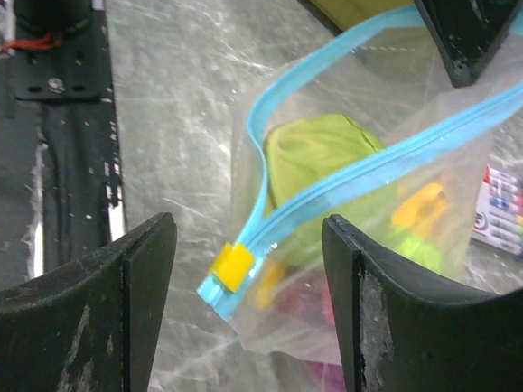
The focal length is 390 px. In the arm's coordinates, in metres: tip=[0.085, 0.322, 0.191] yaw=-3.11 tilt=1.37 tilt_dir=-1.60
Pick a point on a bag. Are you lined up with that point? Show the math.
Bag: at (363, 139)
Where the gripper would land if lowered vertically: (190, 303)
Gap right in the image: about 0.079 m
Gap up in the image: about 0.076 m
Image right, in the arm's axes = (cos(yaw), sin(yaw)) = (cos(-3.11), sin(-3.11)) = (-1.000, -0.032)
Image up, in the arm's axes = (-sin(yaw), cos(yaw)) = (0.032, -1.000)
Move = gap right * image right + gap up * image up = 0.079 * (-1.000, -0.032) + 0.076 * (0.032, -1.000) = (-0.077, -0.079) m
Target = tip + move = (0.085, 0.322) + (-0.077, -0.079) = (0.008, 0.243) m
Distance to move = sqrt((-0.077)^2 + (-0.079)^2) = 0.110 m
Lined up (within 0.02 m)? 0.110 >= 0.02, so no
